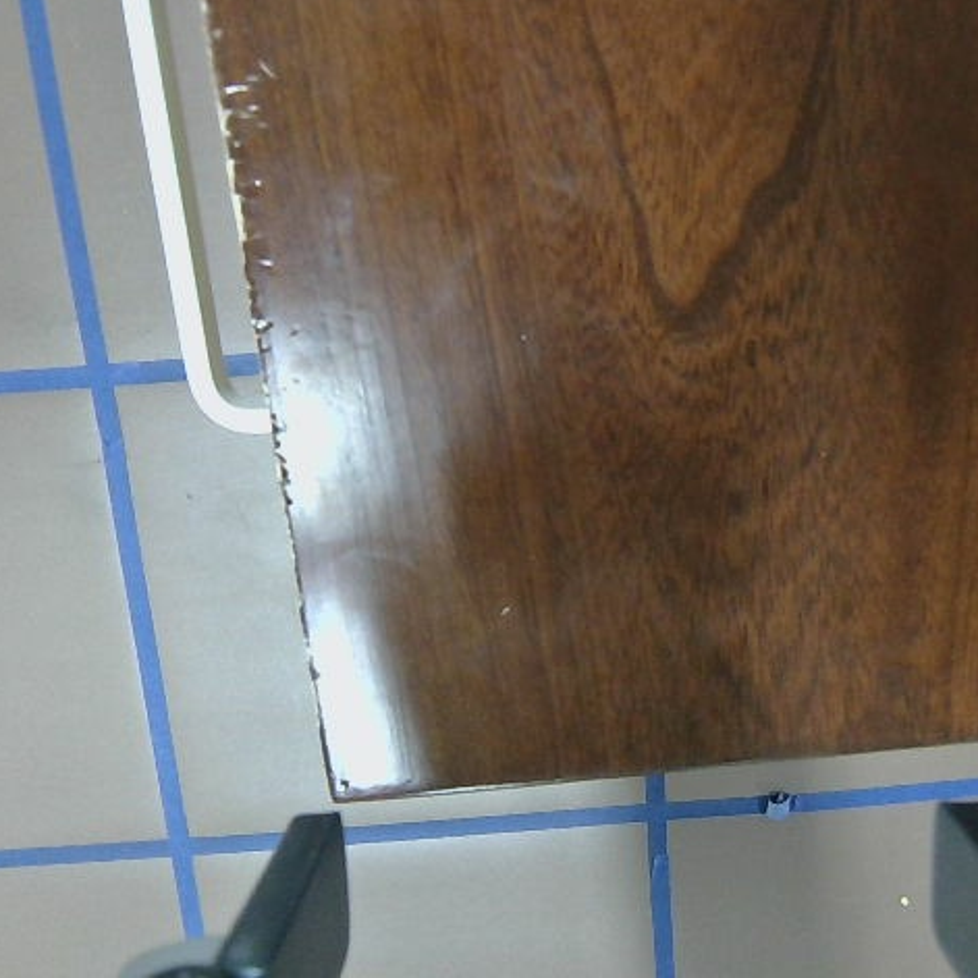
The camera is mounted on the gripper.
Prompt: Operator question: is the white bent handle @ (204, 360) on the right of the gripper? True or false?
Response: False.

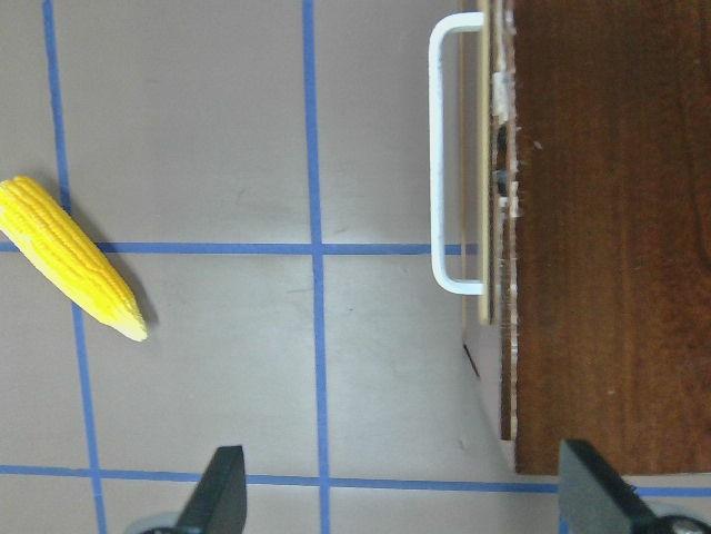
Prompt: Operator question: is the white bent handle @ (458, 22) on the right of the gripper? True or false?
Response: True.

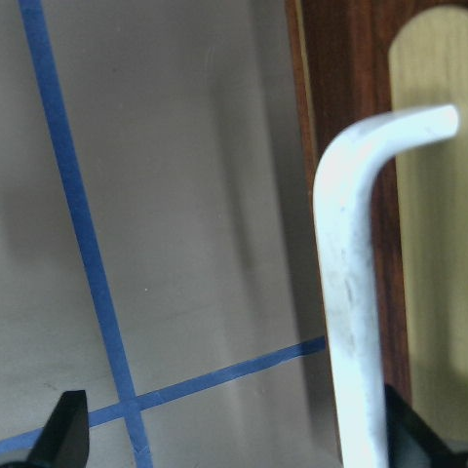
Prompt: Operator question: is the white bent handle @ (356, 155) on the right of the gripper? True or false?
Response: True.

